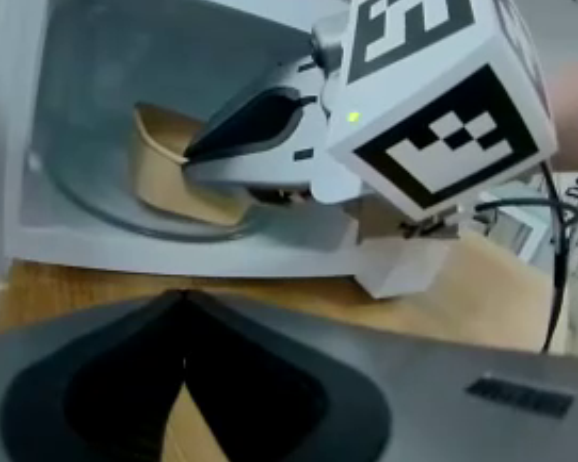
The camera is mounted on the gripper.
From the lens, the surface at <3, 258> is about 16 centimetres away.
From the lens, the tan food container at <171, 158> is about 20 centimetres away.
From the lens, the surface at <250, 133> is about 20 centimetres away.
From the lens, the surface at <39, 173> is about 20 centimetres away.
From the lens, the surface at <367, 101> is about 10 centimetres away.
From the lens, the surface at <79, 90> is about 32 centimetres away.
